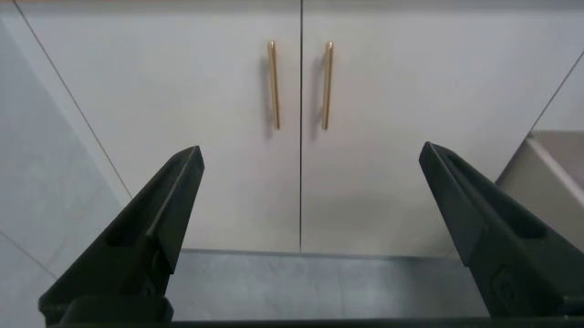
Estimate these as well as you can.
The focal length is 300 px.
<question>Which one is more in the foreground, the point at [197, 251] or the cabinet door handles at [272, 84]? Reply in plain English.</question>
<answer>The cabinet door handles at [272, 84] is nearer the lens.</answer>
<question>Could you tell me how far apart the cabinet door handles at [272, 84] and the point at [197, 251] really are in cm? Reply in plain English.</question>
<answer>It comes to 66.8 cm.</answer>
<question>Could you work out the distance between the point at [241, 241] and the point at [220, 157] in cm? Reply in plain English.</question>
<answer>My estimate is 29.4 cm.</answer>
<question>Given the point at [86, 164] and the point at [241, 241], return the one closer to the camera. Reply in plain English.</question>
<answer>the point at [86, 164]</answer>
<question>Quick one: the point at [220, 157] or the point at [414, 242], which is farther out from the camera? Reply in plain English.</question>
<answer>The point at [414, 242].</answer>
<question>If I'm looking through this camera, how far away is the point at [260, 93] in cm? Reply in plain English.</question>
<answer>It's about 46.6 cm away.</answer>
